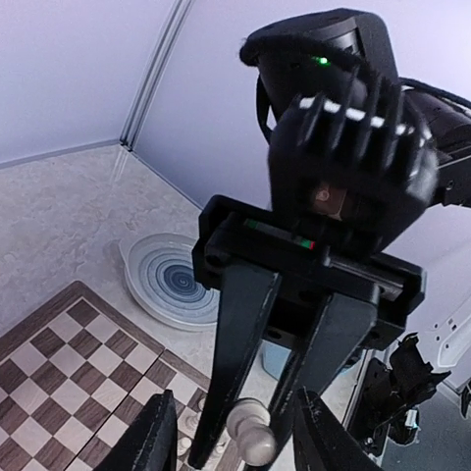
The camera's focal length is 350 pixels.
Say how far the tool tip is from the round plate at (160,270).
A. 439 mm
B. 264 mm
C. 95 mm
D. 159 mm
=> A
In a straight line, how far is the chessboard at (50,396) from the fingertips?
A. 588 mm
B. 286 mm
C. 1212 mm
=> B
